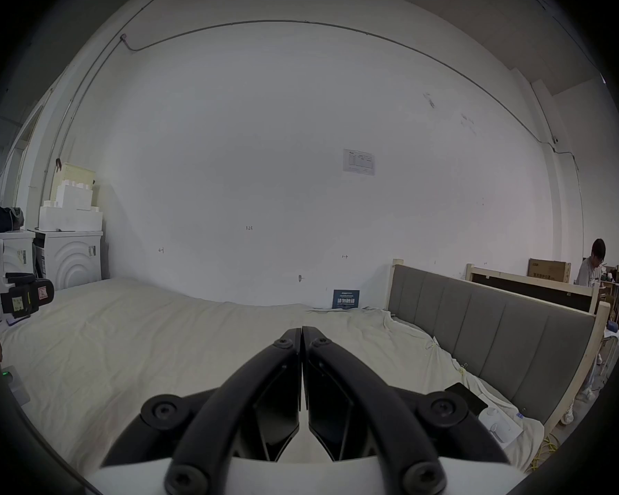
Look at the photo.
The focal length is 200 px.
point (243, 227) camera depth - 1159 millimeters
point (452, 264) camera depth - 1324 millimeters
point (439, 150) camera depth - 1269 millimeters
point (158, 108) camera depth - 1024 millimeters
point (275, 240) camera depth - 1183 millimeters
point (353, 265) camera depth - 1239 millimeters
